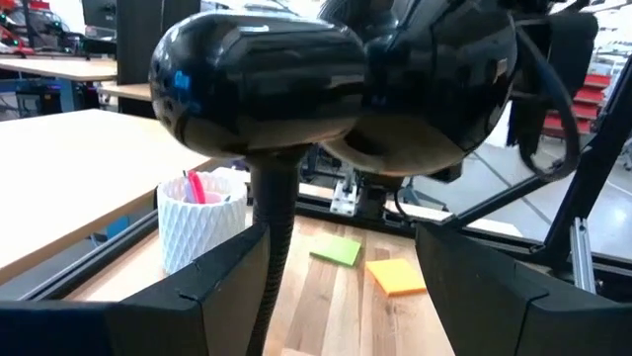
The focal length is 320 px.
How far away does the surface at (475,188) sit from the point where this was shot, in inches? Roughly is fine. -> 128
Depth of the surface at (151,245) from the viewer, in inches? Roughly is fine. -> 20
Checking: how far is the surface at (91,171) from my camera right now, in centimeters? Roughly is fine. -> 76
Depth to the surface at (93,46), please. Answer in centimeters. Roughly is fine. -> 322
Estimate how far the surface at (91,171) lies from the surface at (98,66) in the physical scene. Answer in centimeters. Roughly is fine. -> 231
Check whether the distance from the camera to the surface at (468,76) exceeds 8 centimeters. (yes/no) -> yes
